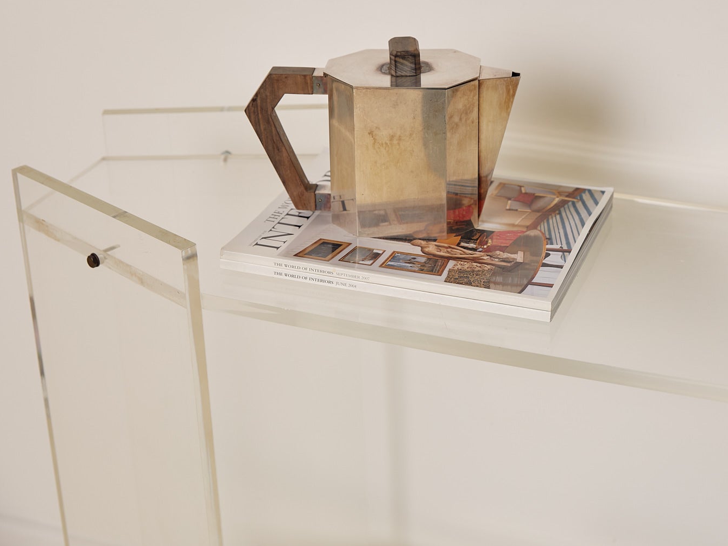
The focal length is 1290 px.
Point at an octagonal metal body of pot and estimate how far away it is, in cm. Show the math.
Position in the image: (406, 145)
Endpoints: (404, 236), (424, 52)
Size in pixels = √((424 − 404)² + (236 − 52)²) = 185 px
Physical size ≈ 13.5 cm
Distance = focal length × physical size / size in pixels = 1290 × 13.5 / 185 = 94.1 cm
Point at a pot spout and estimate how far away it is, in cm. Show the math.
Position in the image: (492, 121)
Endpoints: (478, 215), (499, 69)
Size in pixels = √((499 − 478)² + (215 − 69)²) = 148 px
Physical size ≈ 11.0 cm
Distance = focal length × physical size / size in pixels = 1290 × 11.0 / 148 = 95.9 cm
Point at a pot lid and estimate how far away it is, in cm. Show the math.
Position in the image: (404, 66)
Endpoints: (323, 69), (479, 66)
Size in pixels = √((479 − 323)² + (69 − 66)²) = 156 px
Physical size ≈ 11.3 cm
Distance = focal length × physical size / size in pixels = 1290 × 11.3 / 156 = 93.4 cm
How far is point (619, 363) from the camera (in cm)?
85.7
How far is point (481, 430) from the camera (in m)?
1.259
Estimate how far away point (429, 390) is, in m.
1.274
